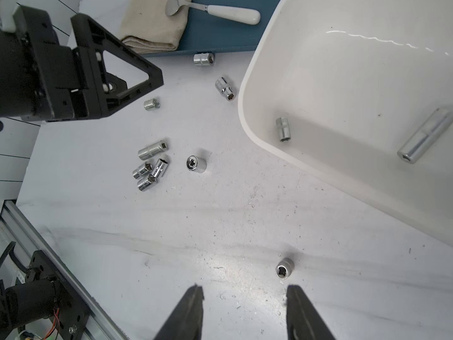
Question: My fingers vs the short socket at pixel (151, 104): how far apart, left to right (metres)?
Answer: 0.154 left

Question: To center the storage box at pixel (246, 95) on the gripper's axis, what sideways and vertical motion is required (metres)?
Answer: 0.001 left / 0.060 up

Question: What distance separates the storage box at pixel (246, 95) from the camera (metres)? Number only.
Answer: 0.214

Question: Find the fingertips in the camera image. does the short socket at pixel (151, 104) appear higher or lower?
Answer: higher

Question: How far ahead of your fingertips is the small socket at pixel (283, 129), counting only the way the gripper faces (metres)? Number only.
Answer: 0.180

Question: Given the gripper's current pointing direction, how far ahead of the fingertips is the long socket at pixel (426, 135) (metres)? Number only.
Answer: 0.130

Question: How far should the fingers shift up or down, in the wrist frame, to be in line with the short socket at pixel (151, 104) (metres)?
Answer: 0.031 up

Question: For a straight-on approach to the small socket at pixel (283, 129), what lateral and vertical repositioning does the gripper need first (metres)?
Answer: 0.042 right / 0.023 up

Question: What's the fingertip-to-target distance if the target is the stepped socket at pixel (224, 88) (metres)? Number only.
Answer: 0.250

